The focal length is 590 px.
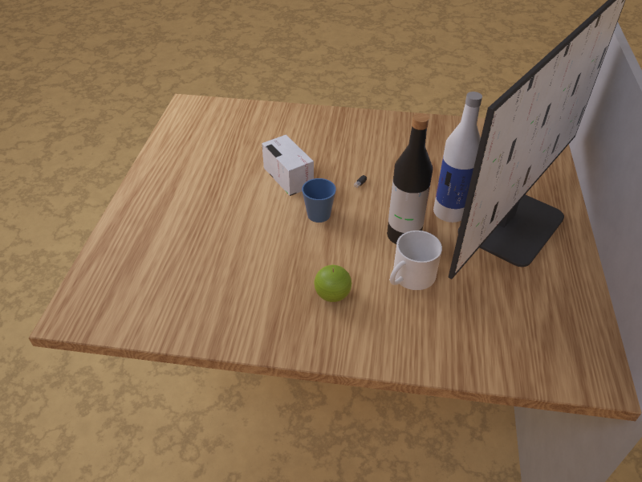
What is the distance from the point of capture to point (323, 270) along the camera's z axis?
1.14 meters

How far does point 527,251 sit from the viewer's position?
1.25 metres

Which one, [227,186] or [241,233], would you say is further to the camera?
[227,186]

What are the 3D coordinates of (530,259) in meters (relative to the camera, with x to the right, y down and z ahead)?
(0.439, 0.040, 1.231)

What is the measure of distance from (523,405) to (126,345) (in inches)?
28.47

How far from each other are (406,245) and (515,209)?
286 mm

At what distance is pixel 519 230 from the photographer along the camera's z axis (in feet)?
4.24

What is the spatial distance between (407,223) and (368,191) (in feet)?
0.68

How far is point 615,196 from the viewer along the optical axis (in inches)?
47.27

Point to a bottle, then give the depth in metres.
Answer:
(411, 183), 1.150 metres

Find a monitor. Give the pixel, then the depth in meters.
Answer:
(530, 146), 1.114 meters

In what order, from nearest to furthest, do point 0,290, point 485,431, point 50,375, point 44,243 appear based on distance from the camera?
point 485,431, point 50,375, point 0,290, point 44,243

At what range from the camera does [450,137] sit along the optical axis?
1211 mm

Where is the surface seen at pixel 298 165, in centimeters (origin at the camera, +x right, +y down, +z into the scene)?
(-5.3, -17.4, 135.0)

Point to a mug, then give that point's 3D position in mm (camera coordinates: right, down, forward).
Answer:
(416, 251), at (200, 21, 1227)

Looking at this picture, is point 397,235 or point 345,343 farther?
point 397,235

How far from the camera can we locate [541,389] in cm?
102.5

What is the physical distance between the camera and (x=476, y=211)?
3.332ft

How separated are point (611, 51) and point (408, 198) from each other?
0.59 m

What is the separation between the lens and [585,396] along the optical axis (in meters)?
1.01
